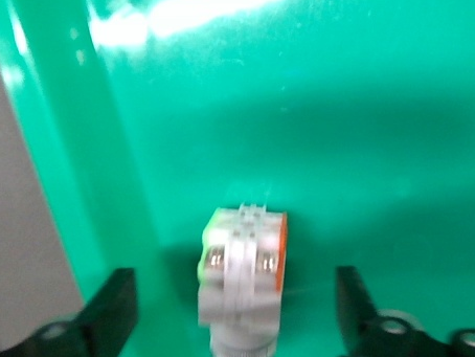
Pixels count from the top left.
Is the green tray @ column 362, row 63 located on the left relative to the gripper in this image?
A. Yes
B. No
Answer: B.
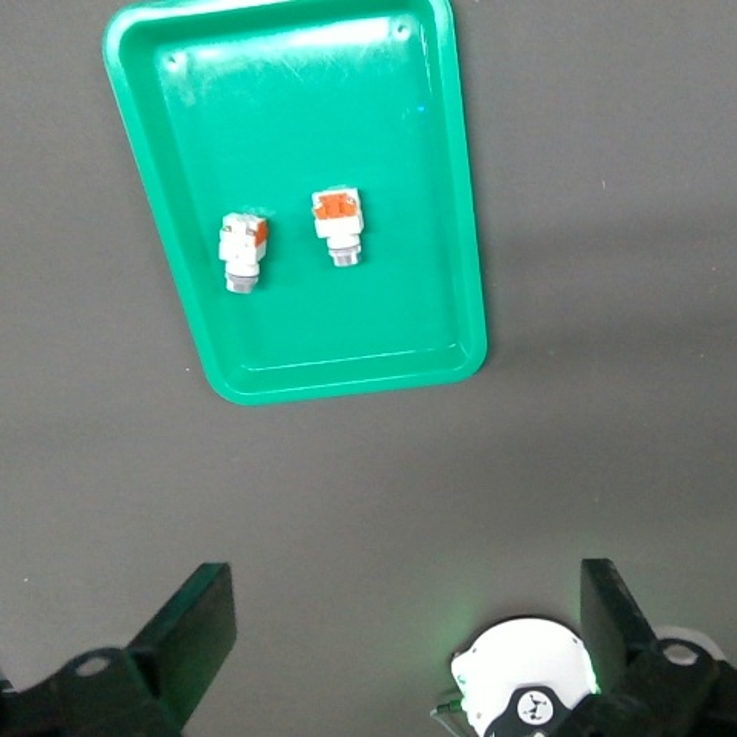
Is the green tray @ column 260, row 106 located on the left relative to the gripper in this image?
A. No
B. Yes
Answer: B.
